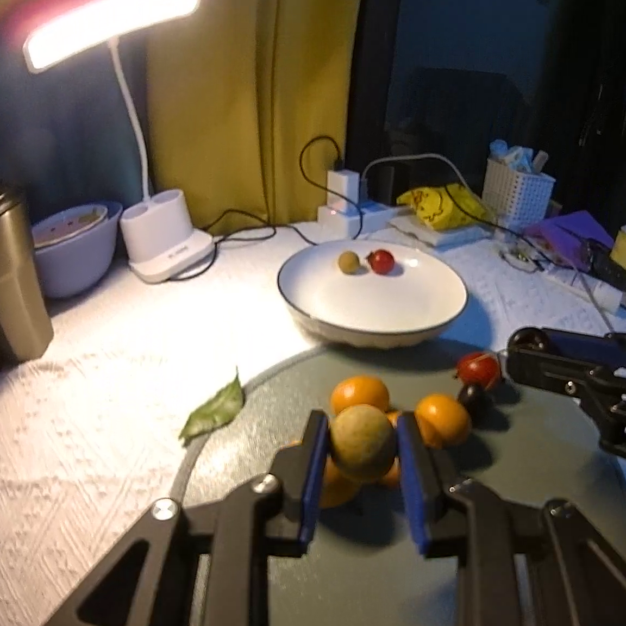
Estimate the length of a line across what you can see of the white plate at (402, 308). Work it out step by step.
Physical size ≈ 17.1 cm
Edge pixels: (278, 288), (467, 300)
Apparent size = √((467 − 278)² + (300 − 288)²) = 189 px
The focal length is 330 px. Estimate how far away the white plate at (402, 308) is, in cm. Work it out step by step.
Depth = focal length × physical size / apparent size = 330 × 17.1 / 189 = 29.9 cm
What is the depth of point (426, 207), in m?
0.436
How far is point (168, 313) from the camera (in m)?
0.287
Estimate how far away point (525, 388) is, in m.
0.250
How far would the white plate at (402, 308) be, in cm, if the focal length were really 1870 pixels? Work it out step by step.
Depth = focal length × physical size / apparent size = 1870 × 17.1 / 189 = 169.2 cm
